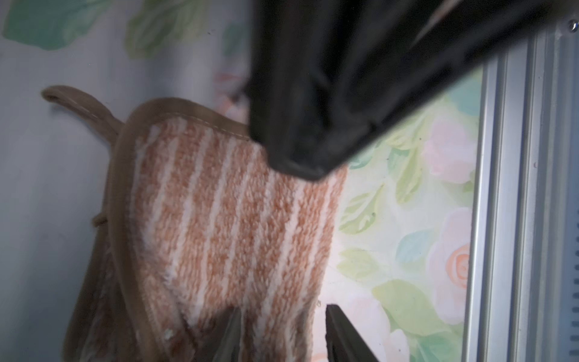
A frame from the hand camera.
The brown striped cloth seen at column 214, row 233 sits on which side of the fingers, left or right?
left

